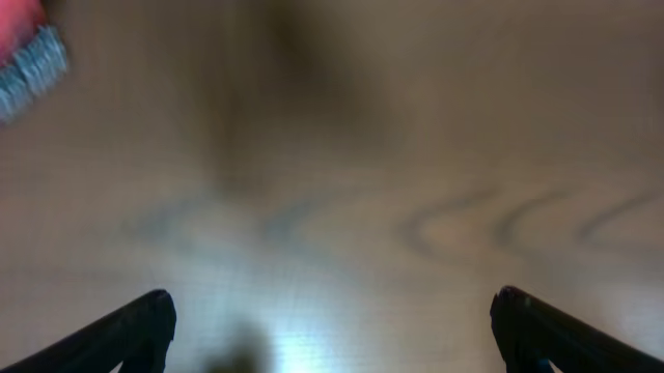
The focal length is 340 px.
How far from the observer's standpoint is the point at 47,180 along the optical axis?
0.25 m

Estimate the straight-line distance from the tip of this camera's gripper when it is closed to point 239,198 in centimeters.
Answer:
20.0

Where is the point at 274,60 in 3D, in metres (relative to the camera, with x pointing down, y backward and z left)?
(-0.112, -0.297, 0.053)

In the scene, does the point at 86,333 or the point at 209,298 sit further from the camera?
the point at 209,298

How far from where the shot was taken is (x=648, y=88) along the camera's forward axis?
0.40 meters

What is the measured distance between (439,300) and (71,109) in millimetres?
345

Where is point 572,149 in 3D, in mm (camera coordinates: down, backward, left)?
(-41, -365, -260)

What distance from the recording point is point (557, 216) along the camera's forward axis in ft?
1.15

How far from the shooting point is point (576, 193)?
0.36 meters

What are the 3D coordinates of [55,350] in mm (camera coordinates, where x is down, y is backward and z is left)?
(30, -61, 51)

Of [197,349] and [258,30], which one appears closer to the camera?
[197,349]

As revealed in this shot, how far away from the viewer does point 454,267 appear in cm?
31.7

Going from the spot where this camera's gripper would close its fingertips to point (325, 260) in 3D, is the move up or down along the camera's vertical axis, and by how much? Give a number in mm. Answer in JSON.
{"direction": "down", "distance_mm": 29}

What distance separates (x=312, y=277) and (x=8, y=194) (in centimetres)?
23.2

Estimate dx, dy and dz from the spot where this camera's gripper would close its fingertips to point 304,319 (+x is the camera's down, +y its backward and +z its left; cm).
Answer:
(7.6, -18.5, 2.4)

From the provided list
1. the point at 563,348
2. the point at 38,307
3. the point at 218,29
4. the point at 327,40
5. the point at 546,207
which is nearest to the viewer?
the point at 563,348

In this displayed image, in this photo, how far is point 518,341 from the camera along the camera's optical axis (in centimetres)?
8.3

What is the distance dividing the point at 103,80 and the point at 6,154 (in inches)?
3.36

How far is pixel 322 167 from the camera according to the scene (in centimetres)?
29.7

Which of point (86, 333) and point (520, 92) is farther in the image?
point (520, 92)

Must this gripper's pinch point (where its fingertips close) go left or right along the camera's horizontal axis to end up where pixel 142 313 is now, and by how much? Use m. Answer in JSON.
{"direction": "left", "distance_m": 0.045}

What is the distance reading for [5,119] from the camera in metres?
0.24

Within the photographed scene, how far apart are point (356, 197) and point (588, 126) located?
0.29 meters

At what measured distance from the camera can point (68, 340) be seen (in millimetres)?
65

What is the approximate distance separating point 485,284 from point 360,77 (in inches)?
9.08

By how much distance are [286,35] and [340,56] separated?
5.2cm

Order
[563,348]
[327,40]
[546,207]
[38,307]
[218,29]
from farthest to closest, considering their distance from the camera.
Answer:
1. [546,207]
2. [327,40]
3. [218,29]
4. [38,307]
5. [563,348]
